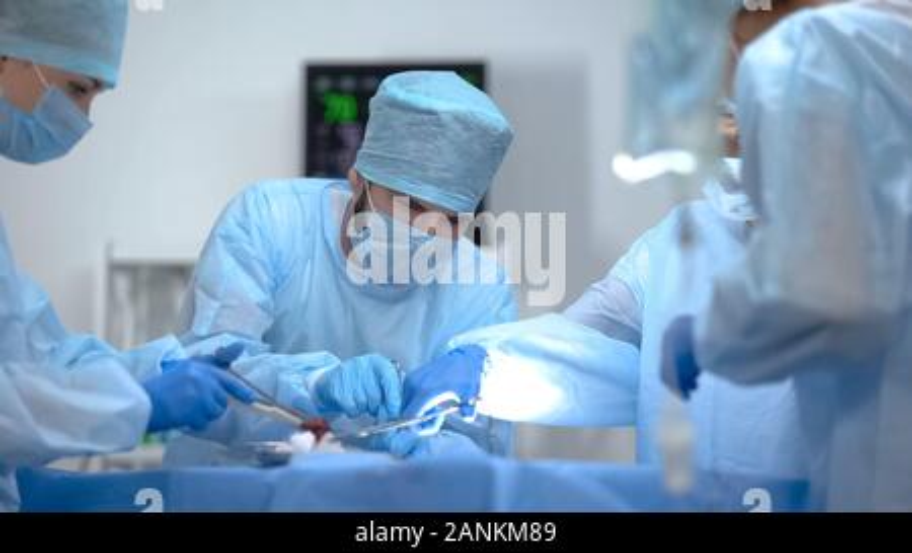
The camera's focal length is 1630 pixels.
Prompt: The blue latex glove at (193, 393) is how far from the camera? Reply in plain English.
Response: Maybe 2.30 m.

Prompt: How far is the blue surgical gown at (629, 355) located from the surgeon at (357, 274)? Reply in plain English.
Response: roughly 0.56 m

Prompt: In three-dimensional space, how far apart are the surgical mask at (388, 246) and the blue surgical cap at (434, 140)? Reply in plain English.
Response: Around 0.21 m.

